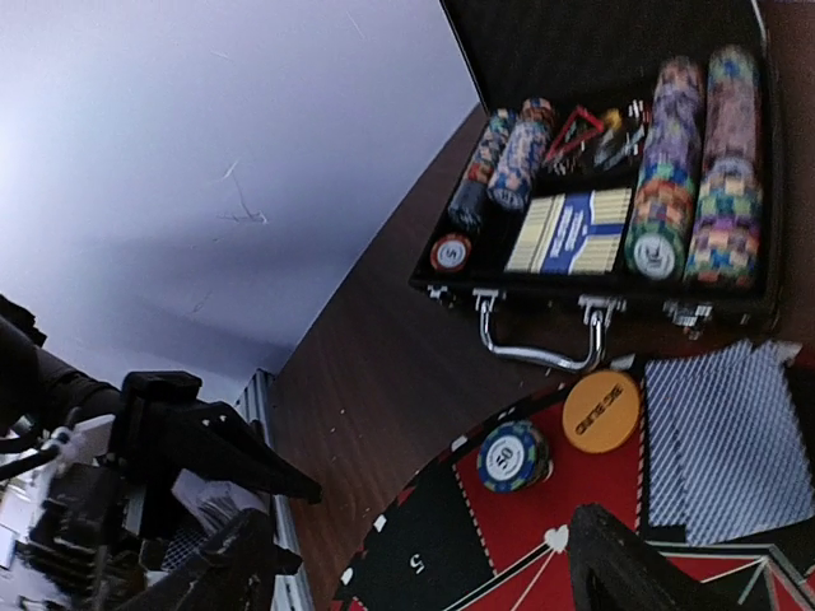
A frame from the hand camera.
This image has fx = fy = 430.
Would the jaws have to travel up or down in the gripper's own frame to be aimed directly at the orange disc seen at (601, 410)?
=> Down.
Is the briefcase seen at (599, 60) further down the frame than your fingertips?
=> No.
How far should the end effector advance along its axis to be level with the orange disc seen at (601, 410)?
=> Approx. 4.6 in.
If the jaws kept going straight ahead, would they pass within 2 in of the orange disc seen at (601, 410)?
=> No.
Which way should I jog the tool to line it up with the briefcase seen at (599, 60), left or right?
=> Right.
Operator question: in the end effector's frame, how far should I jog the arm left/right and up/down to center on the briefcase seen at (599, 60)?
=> 6.4 in right, 6.2 in up.
